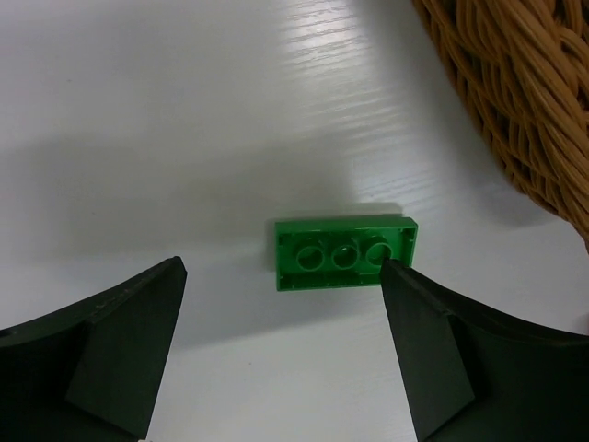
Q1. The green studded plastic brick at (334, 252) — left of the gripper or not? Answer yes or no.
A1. No.

